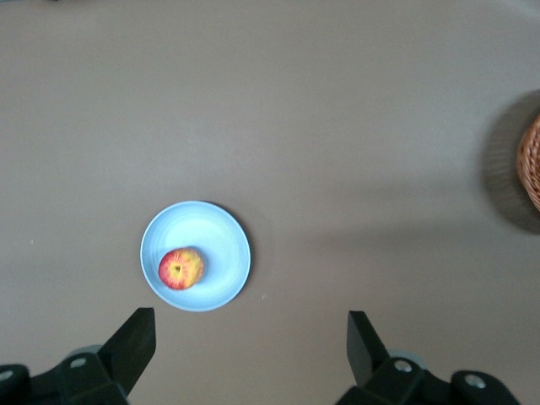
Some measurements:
How wide is the apple, for grasping purposes in m? Tell me briefly.

Around 0.074 metres, I'd say.

How much is the width of the blue plate in m? Tell me briefly.

Close to 0.199 metres.

